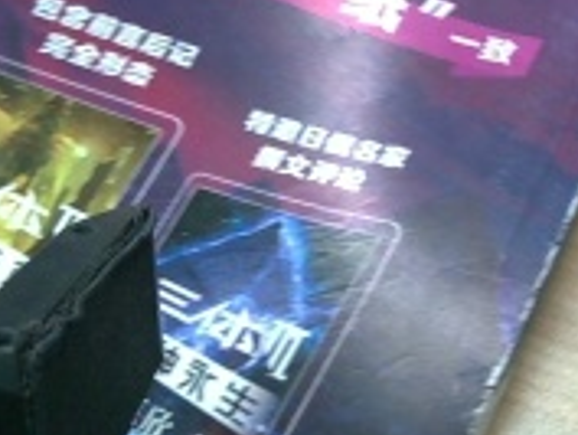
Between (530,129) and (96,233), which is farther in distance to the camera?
(530,129)

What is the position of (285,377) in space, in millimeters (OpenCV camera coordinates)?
(0, 27, 121)

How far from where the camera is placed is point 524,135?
0.122 metres

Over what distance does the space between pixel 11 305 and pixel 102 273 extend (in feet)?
0.036

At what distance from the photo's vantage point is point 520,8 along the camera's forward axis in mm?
141

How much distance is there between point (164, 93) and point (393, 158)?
0.049 meters

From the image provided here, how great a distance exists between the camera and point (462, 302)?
4.73 inches

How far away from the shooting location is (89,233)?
0.091 metres

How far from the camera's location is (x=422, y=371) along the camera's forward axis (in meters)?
0.116

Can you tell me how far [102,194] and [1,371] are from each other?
0.076 metres

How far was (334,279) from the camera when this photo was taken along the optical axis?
12.6 centimetres

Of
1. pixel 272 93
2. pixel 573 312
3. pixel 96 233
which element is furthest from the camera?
pixel 272 93

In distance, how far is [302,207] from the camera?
132 millimetres

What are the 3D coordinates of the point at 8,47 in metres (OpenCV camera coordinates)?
(-0.056, -0.034, 0.146)

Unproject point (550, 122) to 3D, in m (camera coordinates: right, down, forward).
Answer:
(0.048, -0.017, 0.125)

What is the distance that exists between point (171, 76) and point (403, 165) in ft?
0.168

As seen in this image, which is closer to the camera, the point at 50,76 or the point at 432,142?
the point at 432,142

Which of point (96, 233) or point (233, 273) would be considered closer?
point (96, 233)

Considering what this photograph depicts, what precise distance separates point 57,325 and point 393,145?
0.072 meters

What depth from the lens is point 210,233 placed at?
13.4 centimetres

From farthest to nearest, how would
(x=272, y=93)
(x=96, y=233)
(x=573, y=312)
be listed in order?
(x=272, y=93)
(x=573, y=312)
(x=96, y=233)

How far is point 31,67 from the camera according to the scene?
5.71 inches

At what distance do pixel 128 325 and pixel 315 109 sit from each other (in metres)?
0.065
